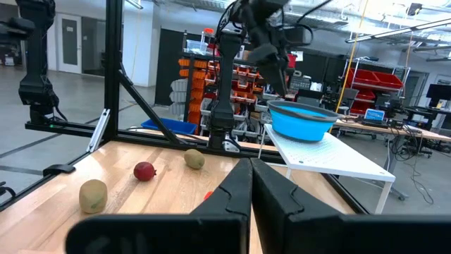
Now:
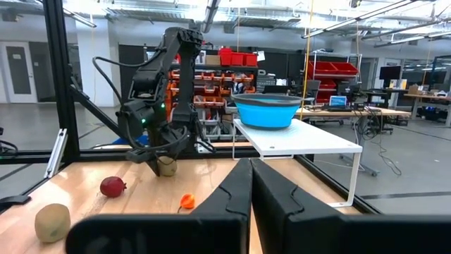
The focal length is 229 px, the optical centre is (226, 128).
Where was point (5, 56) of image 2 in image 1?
[60, 27]
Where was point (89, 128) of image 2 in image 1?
[124, 105]
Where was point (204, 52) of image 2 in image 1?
[242, 47]
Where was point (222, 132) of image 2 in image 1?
[248, 129]
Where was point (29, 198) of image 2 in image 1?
[74, 169]
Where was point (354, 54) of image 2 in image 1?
[402, 67]
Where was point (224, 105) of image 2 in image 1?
[254, 102]
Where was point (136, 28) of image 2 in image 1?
[179, 13]
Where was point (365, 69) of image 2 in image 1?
[411, 83]
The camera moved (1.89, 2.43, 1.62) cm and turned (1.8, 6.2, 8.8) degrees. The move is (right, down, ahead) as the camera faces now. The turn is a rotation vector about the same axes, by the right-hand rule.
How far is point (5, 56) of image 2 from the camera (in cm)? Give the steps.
Same point in image 1: (60, 27)
Lens distortion: small
Without the rotation = (60, 27) rotated by (-1.8, -6.2, -8.8) degrees = (7, 57)
Parallax in x = 7 − 5 = 2 px, too small to triangulate
Depth ≈ 439.7 cm
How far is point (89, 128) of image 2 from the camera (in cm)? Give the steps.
Same point in image 1: (124, 105)
Lens distortion: small
Without the rotation = (124, 105) rotated by (-1.8, -6.2, -8.8) degrees = (91, 130)
Parallax in x = 91 − 89 = 2 px, too small to triangulate
Depth ≈ 379.3 cm
